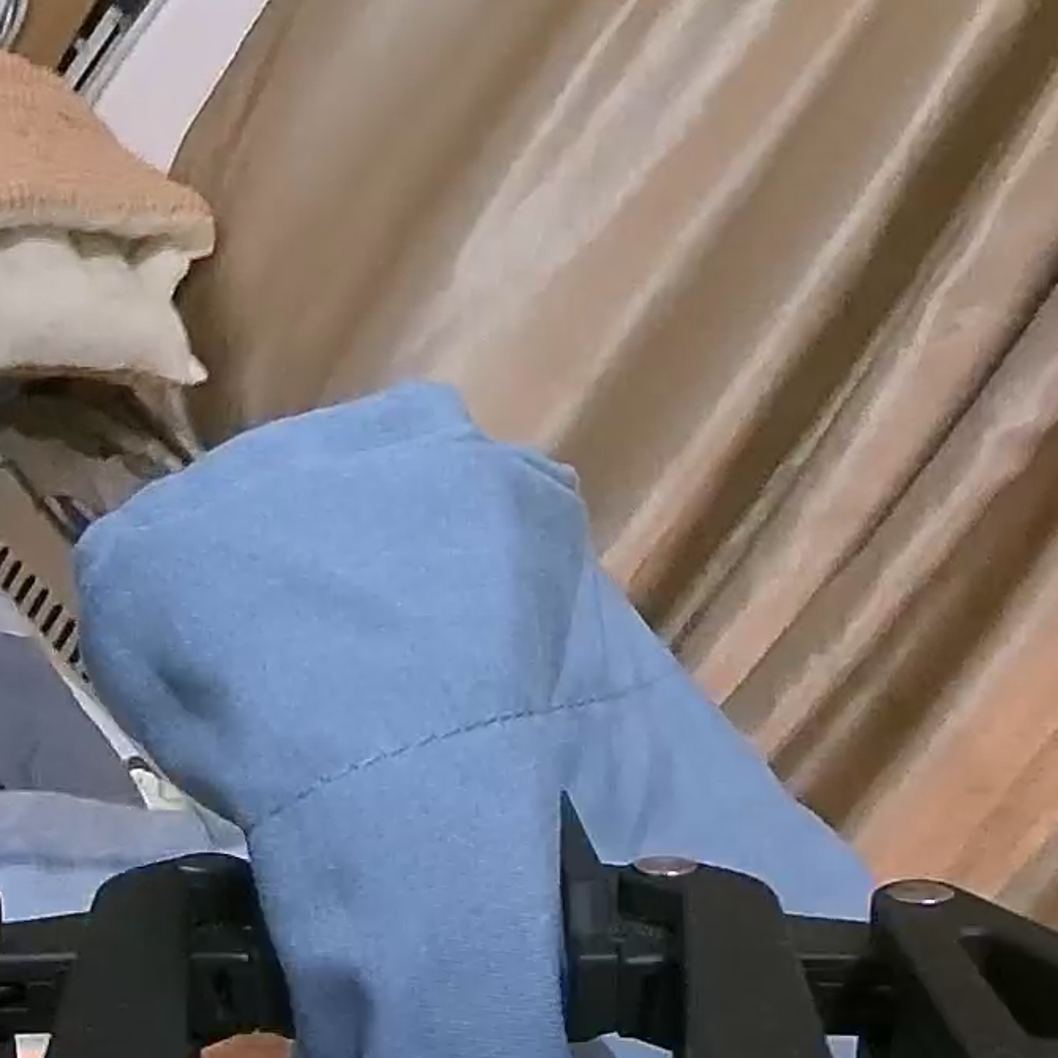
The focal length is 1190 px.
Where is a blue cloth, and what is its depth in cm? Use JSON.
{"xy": [370, 633], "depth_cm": 11.6}
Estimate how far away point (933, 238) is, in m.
0.992
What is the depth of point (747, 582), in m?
1.037
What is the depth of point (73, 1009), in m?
0.076
